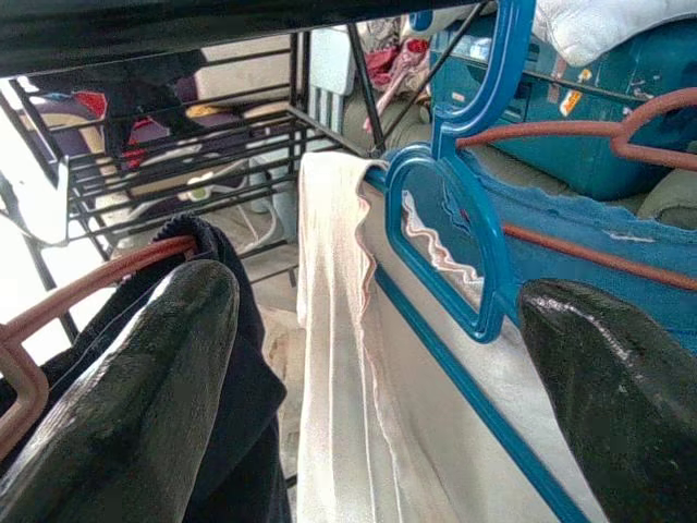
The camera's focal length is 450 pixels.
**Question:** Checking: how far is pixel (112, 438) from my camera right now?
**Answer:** about 5.6 cm

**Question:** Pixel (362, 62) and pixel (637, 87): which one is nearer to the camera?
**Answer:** pixel (637, 87)

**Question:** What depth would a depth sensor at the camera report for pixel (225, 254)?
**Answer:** about 25.6 cm

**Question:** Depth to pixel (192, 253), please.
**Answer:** about 24.7 cm

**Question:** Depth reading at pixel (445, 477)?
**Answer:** about 23.1 cm

